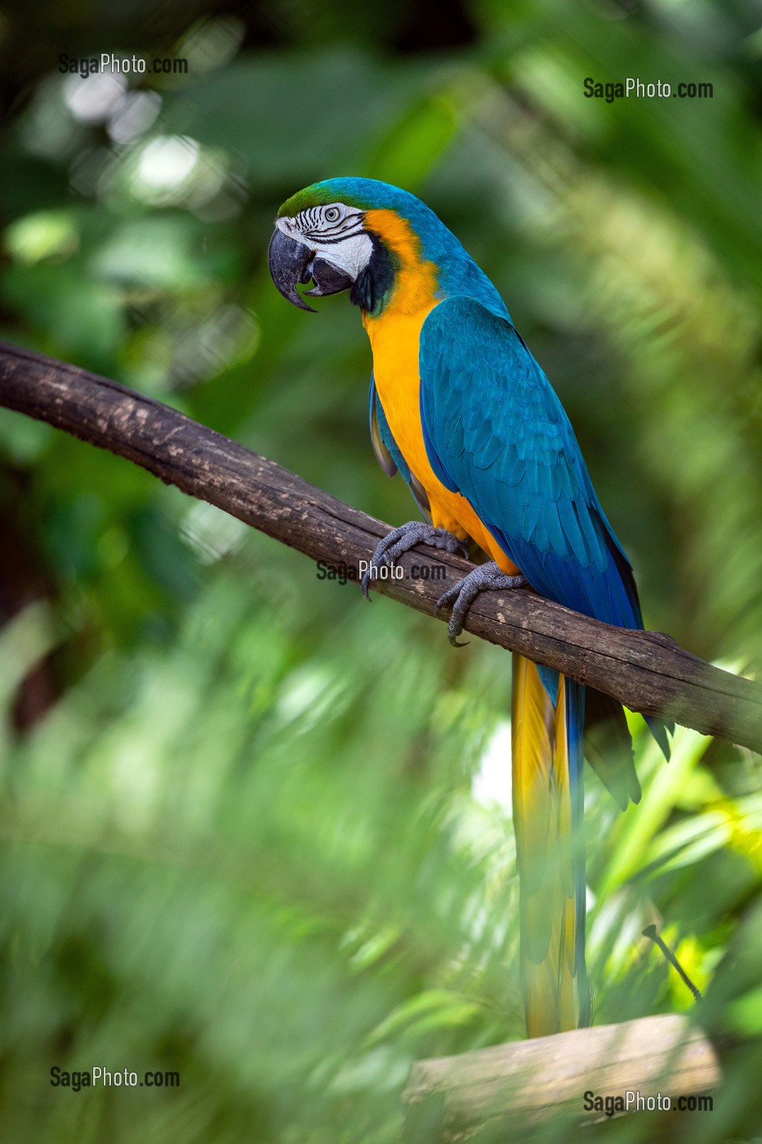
At what distance from the camera does the tree branch located at (561, 1078) appear? Roughly is fine.
=> 1.2m
At what distance from the camera does point (308, 788) appear? Roughly is fine.
=> 1.5m
At what distance from the camera does the blue and gold macaw appear? Roughly is fine.
=> 1.3m
At what distance from the camera does point (511, 209) appear? Roughly is fine.
=> 1.6m
At what distance from the camera does point (266, 970) appear? Roughly is fine.
=> 1.5m
